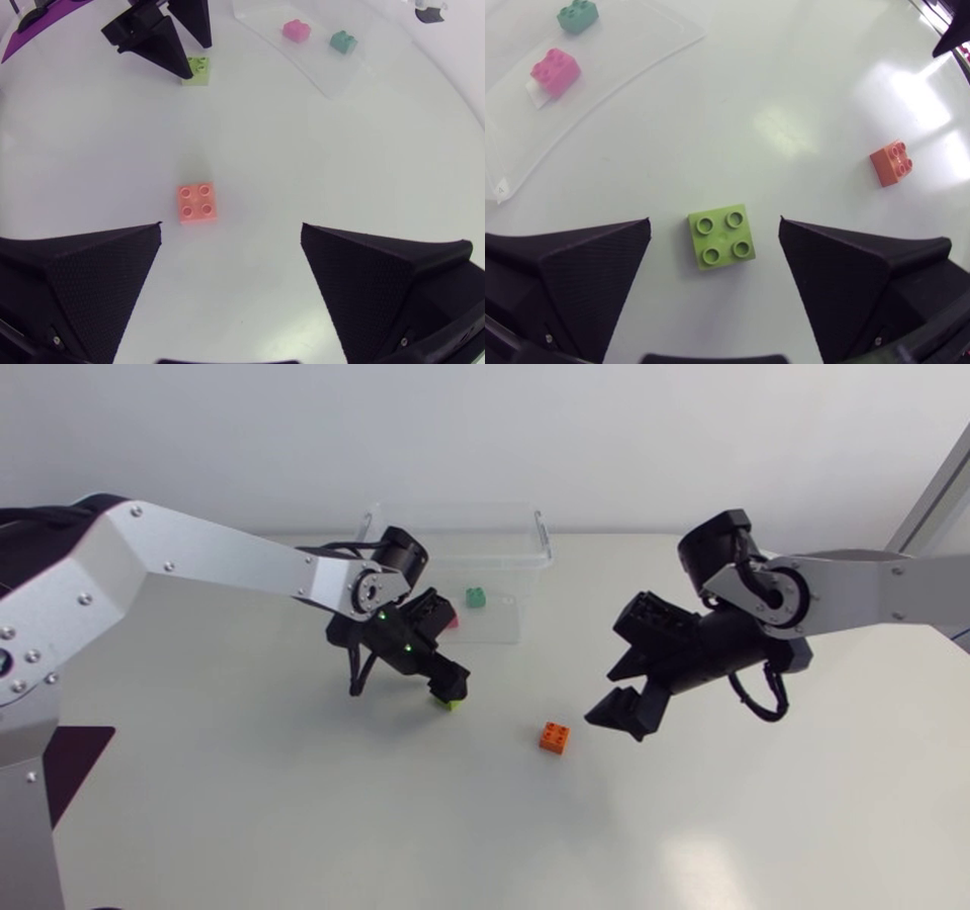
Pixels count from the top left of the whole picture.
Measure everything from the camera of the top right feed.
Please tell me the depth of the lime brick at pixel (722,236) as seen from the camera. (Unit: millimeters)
119 mm
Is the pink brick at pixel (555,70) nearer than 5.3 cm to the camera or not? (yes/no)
no
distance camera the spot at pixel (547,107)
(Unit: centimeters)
13.3 cm
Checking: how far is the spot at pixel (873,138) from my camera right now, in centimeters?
17.8 cm
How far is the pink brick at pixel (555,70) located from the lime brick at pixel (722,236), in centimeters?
16.7 cm
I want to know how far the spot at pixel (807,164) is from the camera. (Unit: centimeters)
15.9 cm
